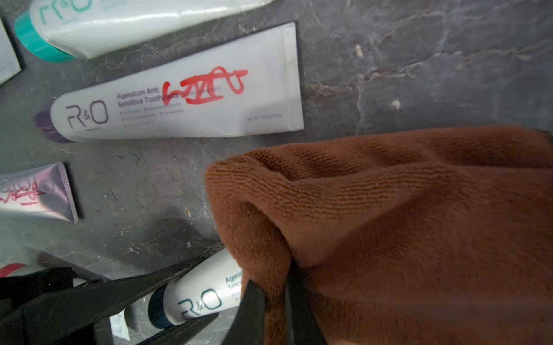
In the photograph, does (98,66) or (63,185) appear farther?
(63,185)

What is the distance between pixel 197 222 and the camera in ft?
0.466

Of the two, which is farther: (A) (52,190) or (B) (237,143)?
(A) (52,190)

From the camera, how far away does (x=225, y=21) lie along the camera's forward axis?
0.109 m

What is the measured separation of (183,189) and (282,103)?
9.2 cm

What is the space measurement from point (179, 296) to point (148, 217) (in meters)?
0.067

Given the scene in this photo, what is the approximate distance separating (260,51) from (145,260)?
179mm

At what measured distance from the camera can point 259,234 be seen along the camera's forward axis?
0.079 m

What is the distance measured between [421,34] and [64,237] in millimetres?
323

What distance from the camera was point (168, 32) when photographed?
0.123m

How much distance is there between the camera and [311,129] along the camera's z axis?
4.20 inches

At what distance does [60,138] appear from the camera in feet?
0.428

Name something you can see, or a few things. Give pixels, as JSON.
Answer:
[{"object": "brown cloth", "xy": [389, 223]}]

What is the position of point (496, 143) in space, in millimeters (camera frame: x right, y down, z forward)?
(96, -10, 83)

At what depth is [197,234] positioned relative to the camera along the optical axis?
5.67 inches

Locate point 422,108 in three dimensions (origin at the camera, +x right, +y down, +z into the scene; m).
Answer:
(0.070, -0.026, 0.090)

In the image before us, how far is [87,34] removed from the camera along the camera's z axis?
0.114 metres
